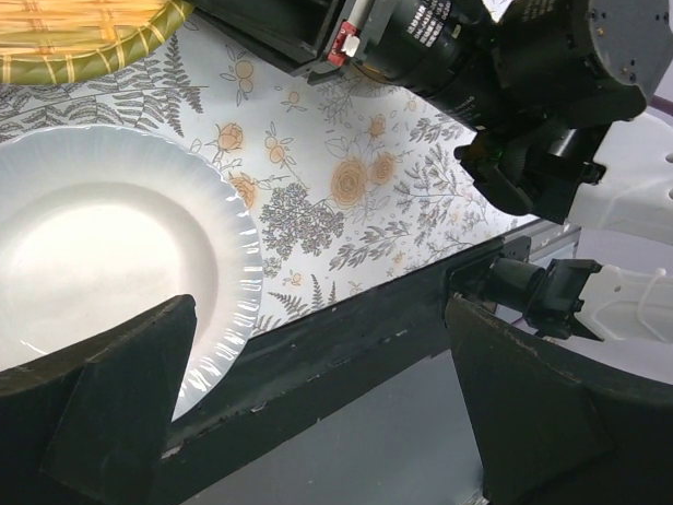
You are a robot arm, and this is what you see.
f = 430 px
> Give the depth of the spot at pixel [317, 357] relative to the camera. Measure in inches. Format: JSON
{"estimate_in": 15.6}
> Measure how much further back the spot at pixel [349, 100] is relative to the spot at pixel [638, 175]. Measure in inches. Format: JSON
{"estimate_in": 3.7}
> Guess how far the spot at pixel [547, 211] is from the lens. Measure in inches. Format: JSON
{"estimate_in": 11.4}
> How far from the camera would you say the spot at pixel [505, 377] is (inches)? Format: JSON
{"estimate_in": 4.0}
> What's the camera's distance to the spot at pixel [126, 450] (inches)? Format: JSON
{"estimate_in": 3.8}
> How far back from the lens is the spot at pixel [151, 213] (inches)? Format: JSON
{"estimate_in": 9.6}
